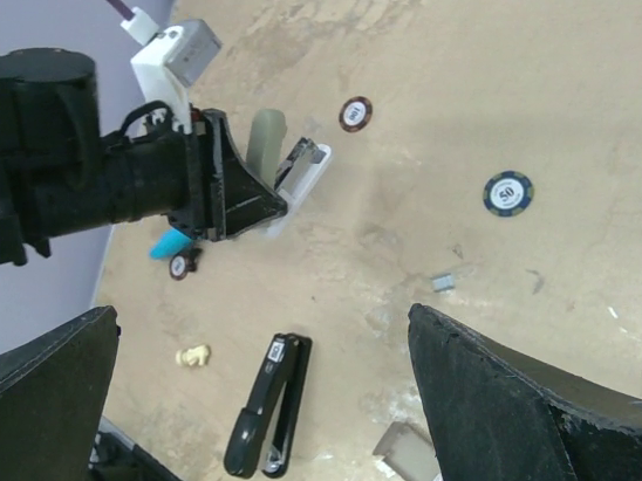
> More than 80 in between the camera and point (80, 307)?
No.
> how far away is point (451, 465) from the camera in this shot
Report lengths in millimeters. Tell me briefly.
Point (451, 465) has a depth from the camera of 117 mm.
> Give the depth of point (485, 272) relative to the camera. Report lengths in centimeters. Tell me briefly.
From the viewpoint of this photo, point (485, 272) is 45.3 cm away.
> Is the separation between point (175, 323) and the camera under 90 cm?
Yes.
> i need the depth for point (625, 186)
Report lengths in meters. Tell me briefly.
The estimated depth of point (625, 186) from the camera is 0.408 m.
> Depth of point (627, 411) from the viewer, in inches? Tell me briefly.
From the lens, point (627, 411) is about 3.1 in away.
